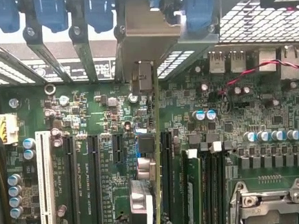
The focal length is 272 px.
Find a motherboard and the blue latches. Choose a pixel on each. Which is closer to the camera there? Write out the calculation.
Motherboard: at (82, 120), depth ≈ 23.1 cm
Blue latches: at (47, 12), depth ≈ 10.7 cm
Depths: 10.7 < 23.1
Closer to the camera: blue latches
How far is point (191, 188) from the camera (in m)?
0.222
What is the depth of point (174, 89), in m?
0.235
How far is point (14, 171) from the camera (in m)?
0.229
